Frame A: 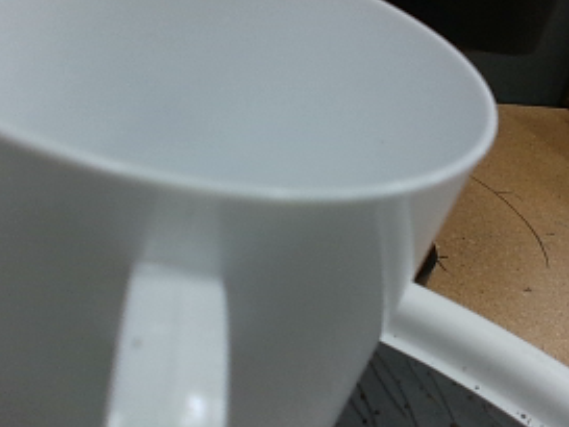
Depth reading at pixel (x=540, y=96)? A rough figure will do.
roughly 98cm
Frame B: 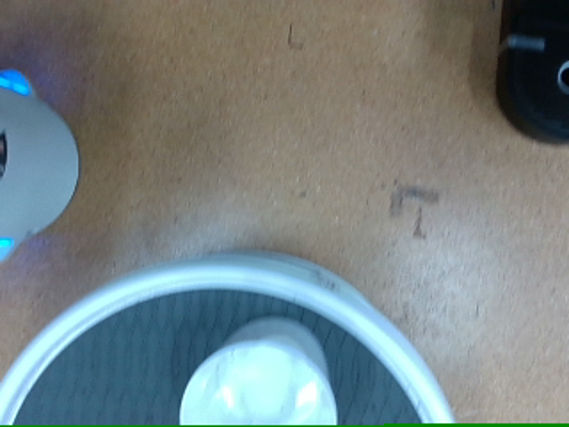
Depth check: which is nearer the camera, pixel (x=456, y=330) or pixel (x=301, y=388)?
pixel (x=301, y=388)
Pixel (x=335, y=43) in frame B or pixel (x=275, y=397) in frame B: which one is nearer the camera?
pixel (x=275, y=397) in frame B
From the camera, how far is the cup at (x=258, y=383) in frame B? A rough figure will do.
roughly 25cm
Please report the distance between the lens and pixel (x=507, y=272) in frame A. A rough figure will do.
roughly 55cm
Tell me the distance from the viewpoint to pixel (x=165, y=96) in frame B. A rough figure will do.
roughly 52cm
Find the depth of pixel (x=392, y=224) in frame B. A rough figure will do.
roughly 51cm
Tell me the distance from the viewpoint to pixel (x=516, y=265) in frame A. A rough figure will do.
roughly 56cm
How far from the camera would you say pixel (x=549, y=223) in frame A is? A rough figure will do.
roughly 64cm
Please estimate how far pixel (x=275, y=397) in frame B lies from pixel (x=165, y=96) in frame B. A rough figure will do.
roughly 36cm
